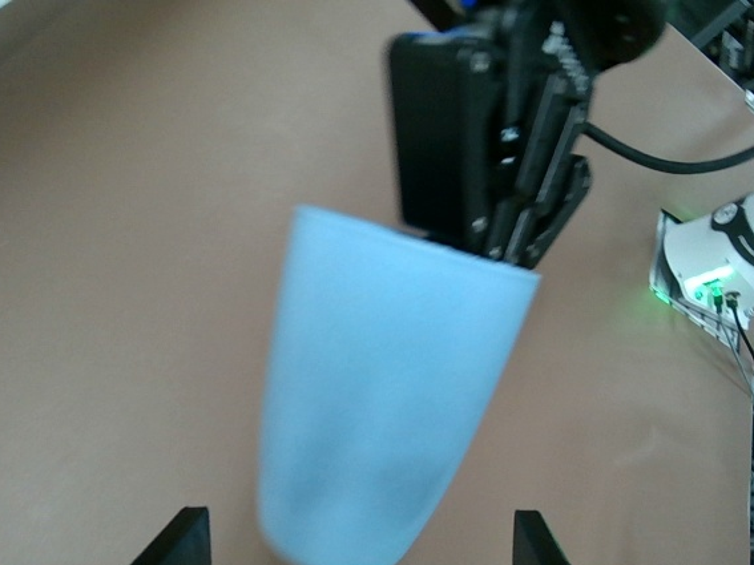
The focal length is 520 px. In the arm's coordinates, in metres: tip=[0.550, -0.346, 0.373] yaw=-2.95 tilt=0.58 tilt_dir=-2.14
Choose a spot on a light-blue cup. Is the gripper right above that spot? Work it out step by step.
Light-blue cup: at (396, 325)
Where the gripper would land: (296, 513)
Offset right in the picture ≈ 0.017 m
Offset up in the picture ≈ 0.070 m
Picture right, in the arm's axes = (cos(yaw), sin(yaw)) = (cos(-2.95), sin(-2.95)) = (-0.982, -0.190)
Picture up, in the arm's axes = (-sin(yaw), cos(yaw)) = (0.190, -0.982)
Move = offset right × picture right + offset up × picture up = 0.017 × (-0.982, -0.190) + 0.070 × (0.190, -0.982) = (-0.003, -0.072) m
New position = tip + move = (0.550, -0.346) + (-0.003, -0.072) = (0.547, -0.418) m
Distance to move = √((-0.003)² + (-0.072)²) = 0.072 m
Lined up (within 0.02 m)? 0.072 ≥ 0.02, so no
